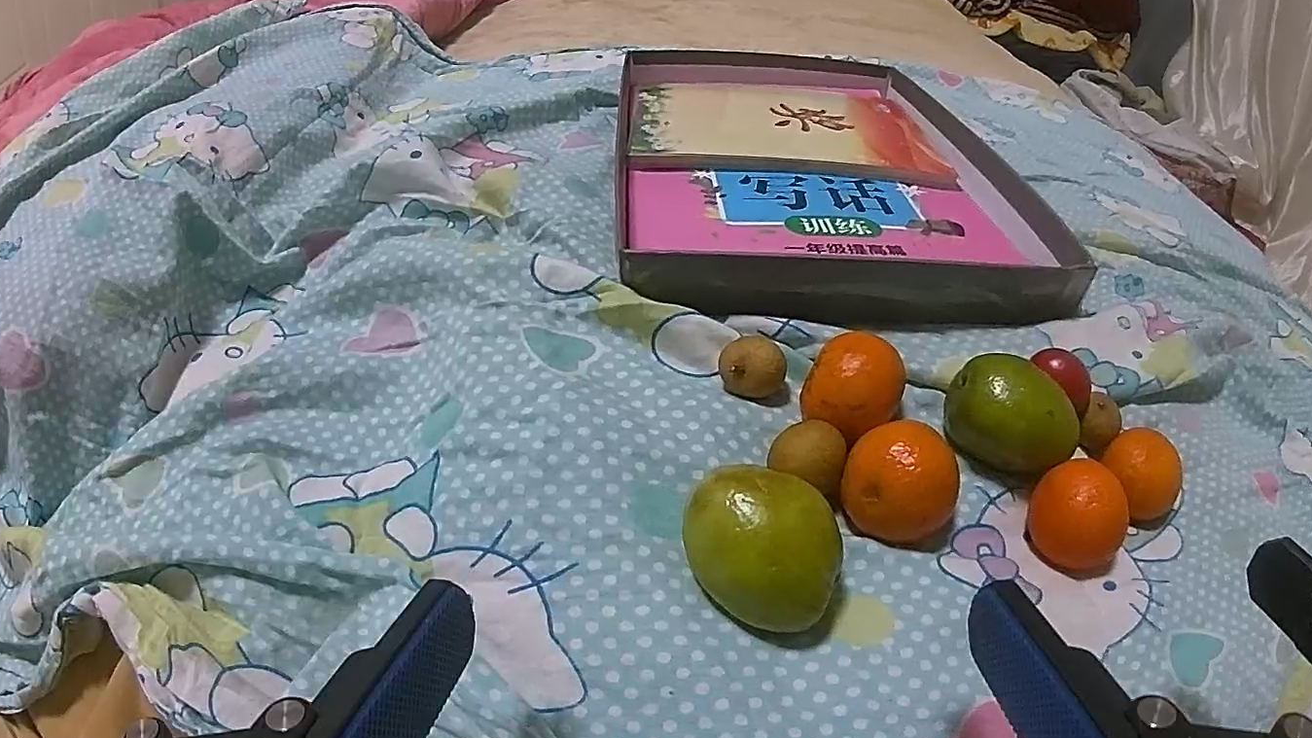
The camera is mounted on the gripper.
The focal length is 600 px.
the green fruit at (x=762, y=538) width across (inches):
1.7
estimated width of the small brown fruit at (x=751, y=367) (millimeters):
24
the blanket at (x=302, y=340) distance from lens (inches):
7.9
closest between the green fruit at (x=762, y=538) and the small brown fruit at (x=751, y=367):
green fruit
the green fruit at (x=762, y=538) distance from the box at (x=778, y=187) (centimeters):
23.4
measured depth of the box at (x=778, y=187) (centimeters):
32.0
